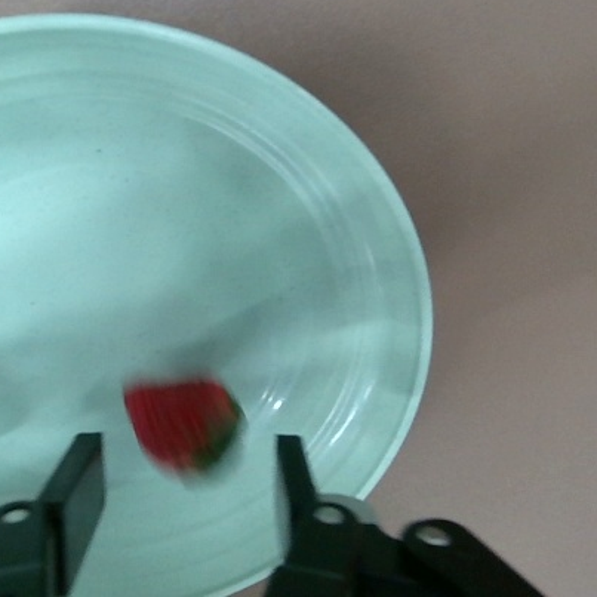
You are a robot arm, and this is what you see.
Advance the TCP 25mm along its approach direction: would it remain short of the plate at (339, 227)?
No.
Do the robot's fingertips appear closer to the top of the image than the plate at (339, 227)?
No.
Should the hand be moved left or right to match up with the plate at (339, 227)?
Right.
